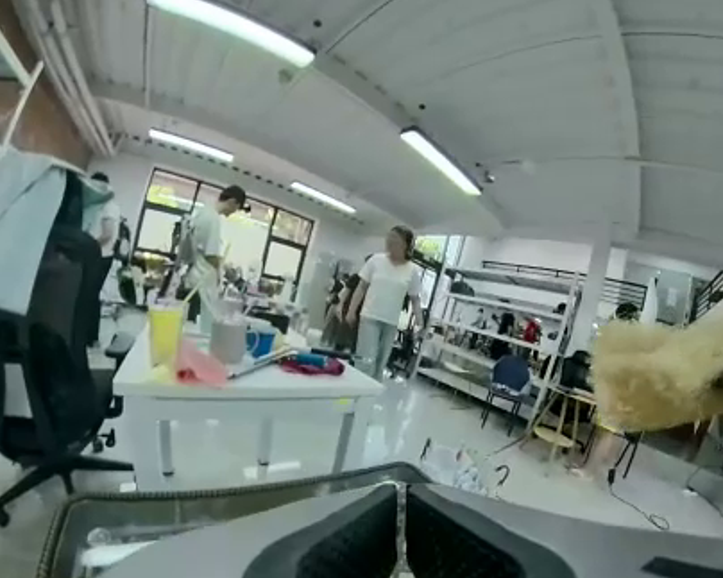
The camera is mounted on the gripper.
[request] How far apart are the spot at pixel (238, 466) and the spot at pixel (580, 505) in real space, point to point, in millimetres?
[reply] about 2231 mm
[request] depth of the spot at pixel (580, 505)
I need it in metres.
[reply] about 1.08 m
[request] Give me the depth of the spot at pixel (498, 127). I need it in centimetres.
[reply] about 226 cm
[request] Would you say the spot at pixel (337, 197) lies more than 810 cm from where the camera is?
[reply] nope
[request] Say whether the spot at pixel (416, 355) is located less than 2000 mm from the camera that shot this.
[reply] nope
